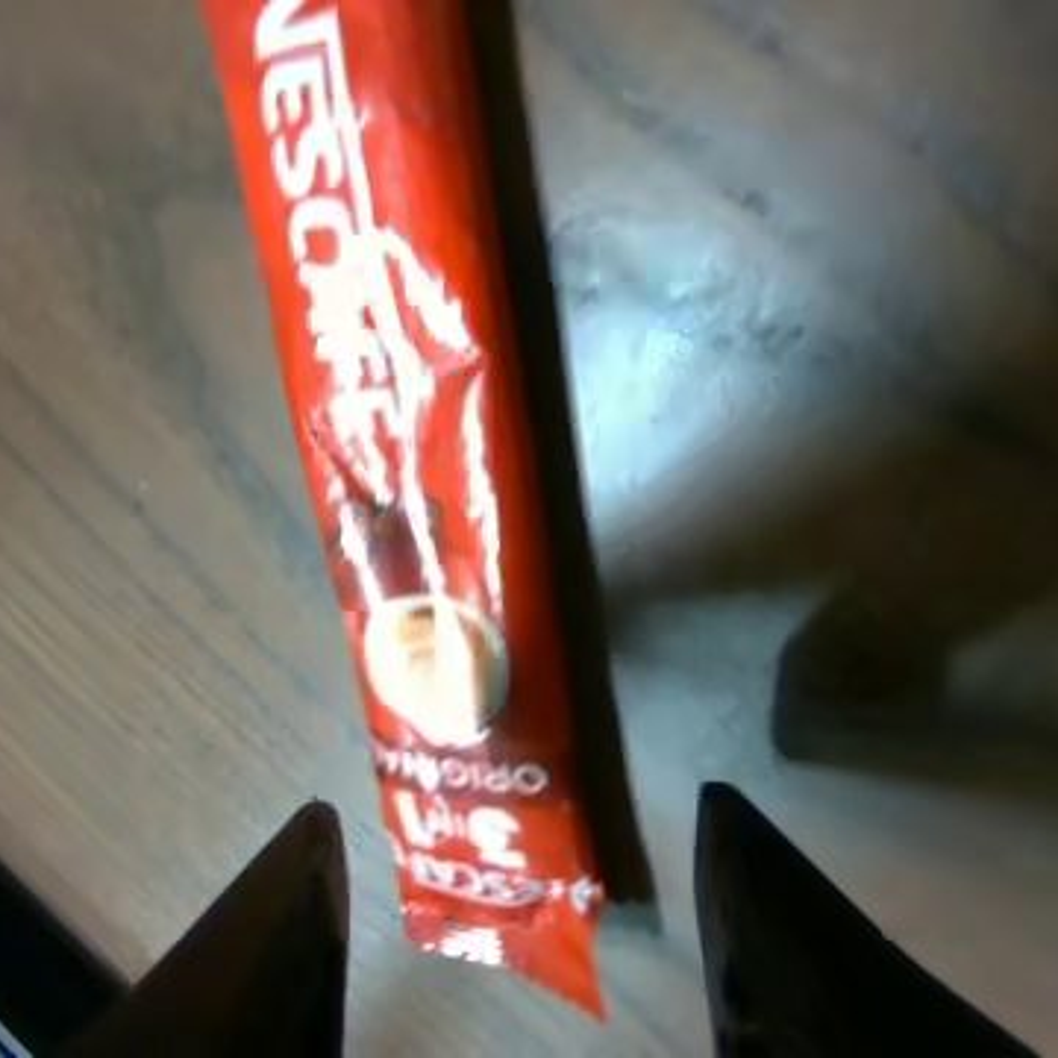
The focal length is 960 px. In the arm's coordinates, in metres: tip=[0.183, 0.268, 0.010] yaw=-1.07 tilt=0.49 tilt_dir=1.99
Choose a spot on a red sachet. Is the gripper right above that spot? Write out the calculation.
Red sachet: pixel (345, 72)
Where the gripper would land: (570, 776)
Offset right in the image ≈ -0.021 m
Offset up in the image ≈ 0.073 m
Image right, in the arm's axes = (cos(yaw), sin(yaw)) = (cos(-1.07), sin(-1.07)) = (0.480, -0.877)
Image up, in the arm's axes = (-sin(yaw), cos(yaw)) = (0.877, 0.480)
Move = offset right · image right + offset up · image up = -0.021 · (0.480, -0.877) + 0.073 · (0.877, 0.480) = (0.054, 0.053) m
New position = tip + move = (0.183, 0.268) + (0.054, 0.053) = (0.237, 0.321) m
Length of the move = √(0.054² + 0.053²) = 0.076 m
Lined up (within 0.02 m)? 0.076 ≥ 0.02, so no
